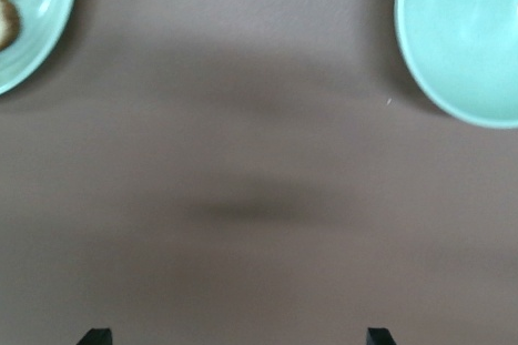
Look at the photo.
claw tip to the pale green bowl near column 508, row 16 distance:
9.7 in.
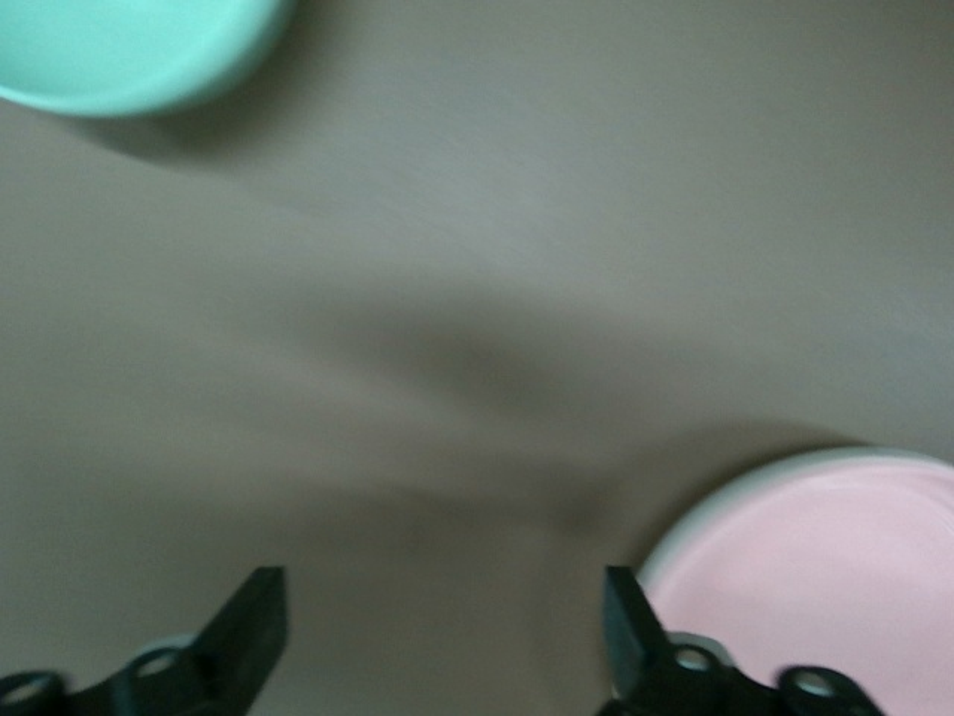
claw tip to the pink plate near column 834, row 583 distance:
7.9 in.
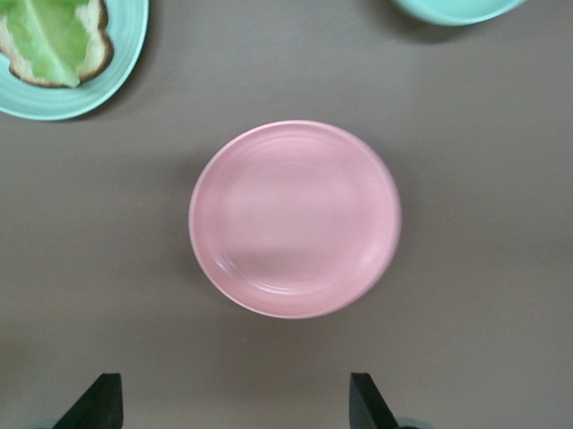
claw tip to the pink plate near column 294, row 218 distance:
9.5 in.
